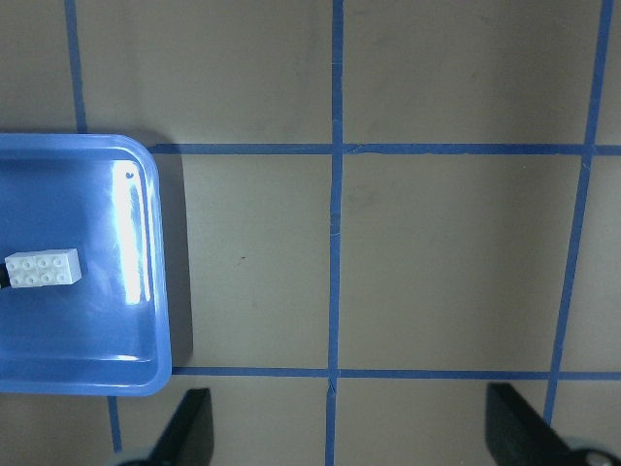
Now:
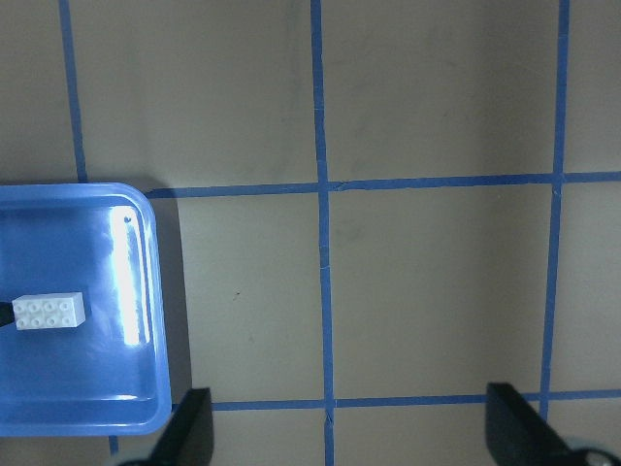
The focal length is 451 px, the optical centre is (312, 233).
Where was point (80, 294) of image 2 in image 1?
[75, 250]
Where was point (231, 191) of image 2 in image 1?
[239, 149]
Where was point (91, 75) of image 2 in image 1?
[92, 16]
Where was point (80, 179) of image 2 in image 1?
[79, 129]
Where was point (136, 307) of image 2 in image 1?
[137, 267]
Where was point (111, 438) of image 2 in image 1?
[109, 398]
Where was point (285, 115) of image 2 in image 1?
[300, 68]
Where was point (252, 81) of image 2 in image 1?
[266, 29]
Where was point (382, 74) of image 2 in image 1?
[408, 27]
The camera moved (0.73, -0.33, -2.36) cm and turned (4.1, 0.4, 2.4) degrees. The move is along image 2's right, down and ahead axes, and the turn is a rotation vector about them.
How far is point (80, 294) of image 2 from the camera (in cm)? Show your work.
Match in image 1: (75, 250)
Lens distortion: small
Corrected for the turn = (75, 250) rotated by (-4.1, -0.4, -2.4) degrees = (71, 293)
Disparity in x = 71 - 80 = -9 px, too small to triangulate
Depth ~ 47.7 cm
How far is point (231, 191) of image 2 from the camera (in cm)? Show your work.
Match in image 1: (239, 149)
Lens distortion: small
Corrected for the turn = (239, 149) rotated by (-4.1, -0.4, -2.4) degrees = (234, 185)
Disparity in y = 185 - 191 = -6 px, too small to triangulate
Depth ~ 46.3 cm
